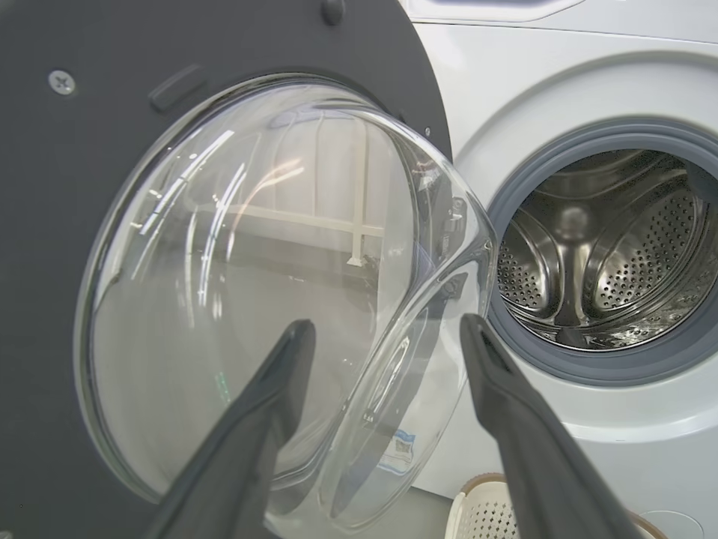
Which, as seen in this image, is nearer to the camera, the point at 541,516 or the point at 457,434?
the point at 541,516

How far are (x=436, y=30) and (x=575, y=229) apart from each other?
0.488m

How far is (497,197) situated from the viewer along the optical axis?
0.422m

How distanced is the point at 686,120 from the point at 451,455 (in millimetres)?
523

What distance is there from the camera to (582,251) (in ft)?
2.268

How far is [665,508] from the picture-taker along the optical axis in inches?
18.03

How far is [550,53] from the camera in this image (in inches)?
13.67

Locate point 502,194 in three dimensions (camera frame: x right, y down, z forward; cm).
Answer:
(16.8, -8.7, 41.9)

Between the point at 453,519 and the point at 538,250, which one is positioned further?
the point at 538,250

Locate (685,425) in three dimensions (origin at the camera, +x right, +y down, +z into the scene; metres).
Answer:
(0.409, 0.197, 0.419)

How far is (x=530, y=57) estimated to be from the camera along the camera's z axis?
0.355 m

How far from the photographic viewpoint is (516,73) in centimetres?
36.3

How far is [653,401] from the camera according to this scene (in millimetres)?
434

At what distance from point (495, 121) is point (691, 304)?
1.093 feet

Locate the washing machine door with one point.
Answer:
[233,248]

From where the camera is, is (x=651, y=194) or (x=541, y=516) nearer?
(x=541, y=516)

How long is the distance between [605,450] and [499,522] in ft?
0.609

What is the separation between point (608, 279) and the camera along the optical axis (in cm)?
68.7
